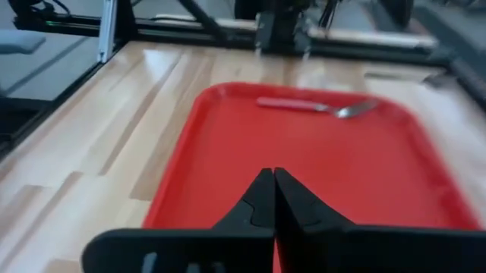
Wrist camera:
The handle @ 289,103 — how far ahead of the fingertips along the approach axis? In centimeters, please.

31.8 cm forward.

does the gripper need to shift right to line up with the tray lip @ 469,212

Yep

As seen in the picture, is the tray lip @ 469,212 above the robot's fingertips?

Nope.

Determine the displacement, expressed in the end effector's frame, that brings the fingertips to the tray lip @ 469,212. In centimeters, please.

Move 23.3 cm to the right, 11.3 cm down and 12.5 cm forward.

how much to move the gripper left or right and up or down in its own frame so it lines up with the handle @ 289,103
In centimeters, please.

The sideways and vertical offset from the gripper's axis to the handle @ 289,103 is 6.5 cm to the right and 3.6 cm down.

